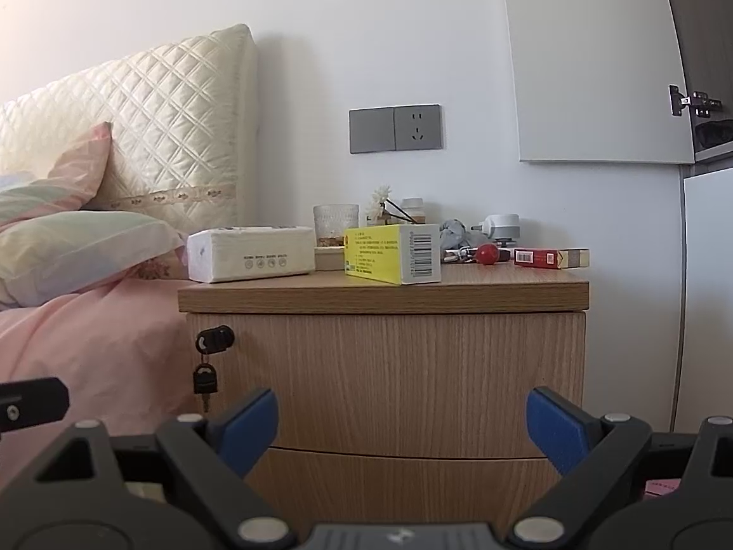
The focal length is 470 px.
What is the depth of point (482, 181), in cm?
84.2
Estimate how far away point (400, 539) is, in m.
0.055
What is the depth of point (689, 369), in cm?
77.6
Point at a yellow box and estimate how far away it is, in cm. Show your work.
Location: (396, 253)
Edges: (392, 225), (392, 283)
Span in the image = 283 − 225 = 58 px
True span ≈ 5.2 cm
Distance = focal length × true span / span in the image = 470 × 5.2 / 58 = 42.1 cm
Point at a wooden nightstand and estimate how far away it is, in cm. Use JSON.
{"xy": [400, 388], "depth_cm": 42.9}
